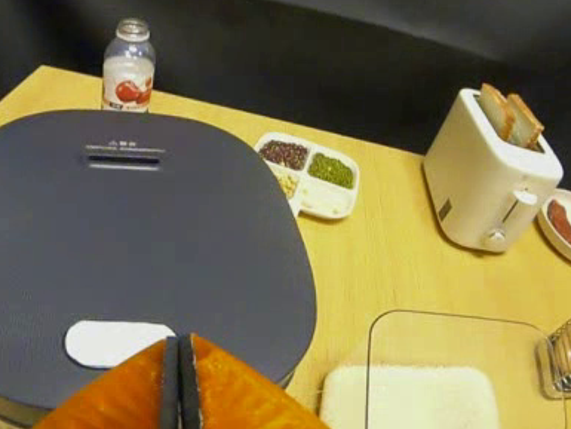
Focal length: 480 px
Find the depth of the cooker at (117, 254). (in mm) -> 233
what is distance of the spot at (536, 315) to the camera
(in mm) -> 542
If you measured from the camera, would the spot at (418, 158) or the pale button at (119, 342) be closer? -> pale button at (119, 342)
How much distance lies between the cooker at (117, 254) and the pale button at (119, 342), point to point, in mm? -> 57
